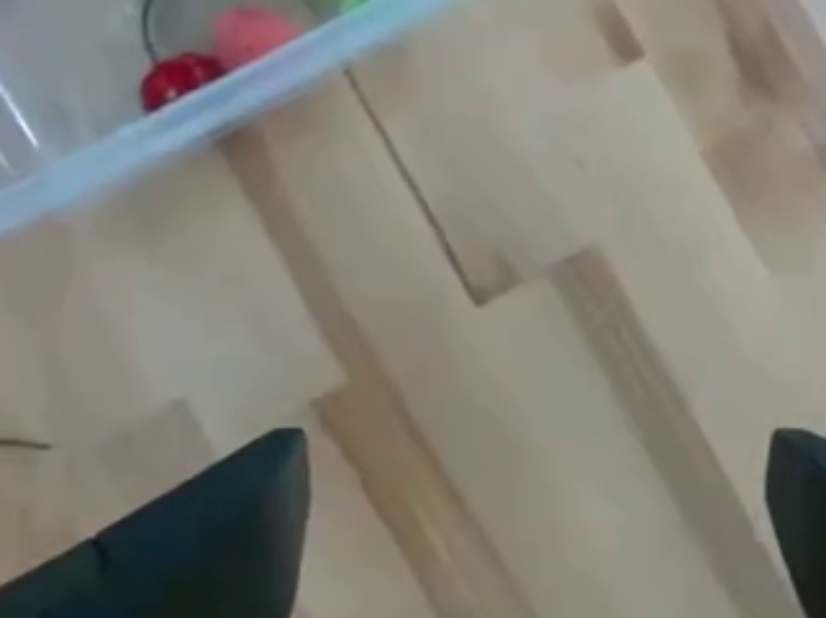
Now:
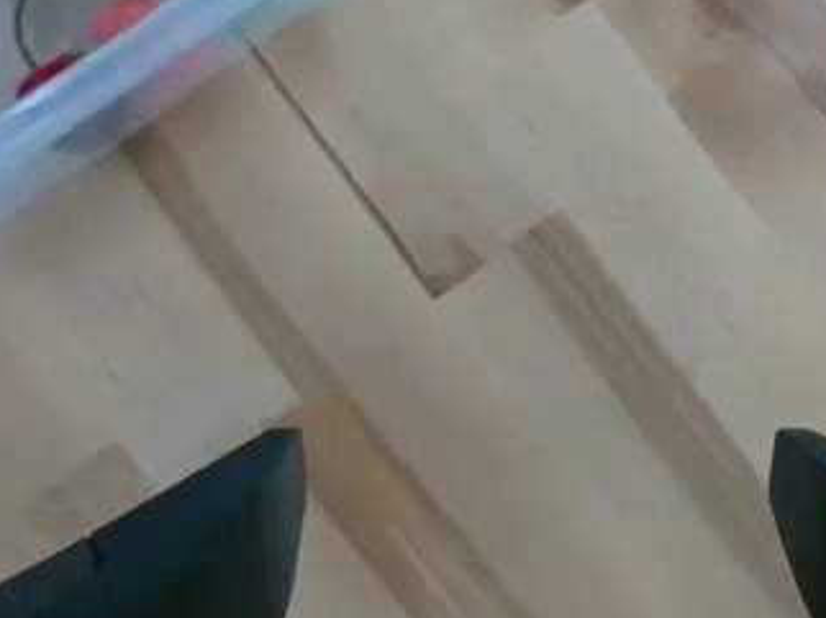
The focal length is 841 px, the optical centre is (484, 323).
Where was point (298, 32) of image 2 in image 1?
[387, 57]
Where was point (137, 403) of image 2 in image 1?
[206, 365]
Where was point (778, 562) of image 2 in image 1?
[746, 574]
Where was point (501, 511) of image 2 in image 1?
[511, 499]
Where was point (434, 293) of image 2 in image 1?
[477, 302]
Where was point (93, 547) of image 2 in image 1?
on the gripper
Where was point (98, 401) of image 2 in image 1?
[173, 359]
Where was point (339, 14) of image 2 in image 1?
[424, 44]
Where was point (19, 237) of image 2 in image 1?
[120, 206]
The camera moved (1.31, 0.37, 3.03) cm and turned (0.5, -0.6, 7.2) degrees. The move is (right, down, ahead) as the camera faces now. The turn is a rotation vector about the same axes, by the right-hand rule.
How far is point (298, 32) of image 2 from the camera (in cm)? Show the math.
In image 1: (387, 57)
Lens distortion: small
Without the rotation = (387, 57) rotated by (-0.5, 0.6, -7.2) degrees = (364, 79)
Parallax in x = 364 - 298 = 66 px
Pixels from centre = 364 - 484 = -120 px
Depth = (focal length · move right - pixels from centre · move ahead) / parallax = (841 · 1.31 - (-120) · 3.03) / 66 = (1101.71 - (-363.6)) / 66 = 1465.31 / 66 = 22.2 cm
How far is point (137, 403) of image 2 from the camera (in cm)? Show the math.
In image 1: (206, 365)
Lens distortion: small
Without the rotation = (206, 365) rotated by (-0.5, 0.6, -7.2) degrees = (223, 406)
Parallax in x = 223 - 137 = 86 px
Pixels from centre = 223 - 484 = -261 px
Depth = (focal length · move right - pixels from centre · move ahead) / parallax = (841 · 1.31 - (-261) · 3.03) / 86 = (1101.71 - (-790.83)) / 86 = 1892.54 / 86 = 22.0 cm
